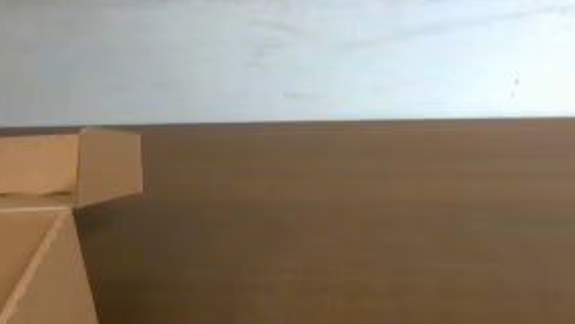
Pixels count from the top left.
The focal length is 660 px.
Please verify whether the lens is less than 0.82 m from the surface at (183,71). Reply YES or NO.

YES

Please verify whether the lens is less than 0.7 m from the surface at (555,254). Reply YES or NO.

YES

Please verify whether the lens is less than 1 m from the surface at (391,162). Reply YES or NO.

YES

Please verify whether the lens is less than 0.84 m from the surface at (153,79). Reply YES or NO.

YES

Please verify whether the lens is less than 0.5 m from the surface at (39,47). Reply YES or NO.

NO

Please verify whether the lens is less than 0.9 m from the surface at (535,141). Reply YES or NO.

YES

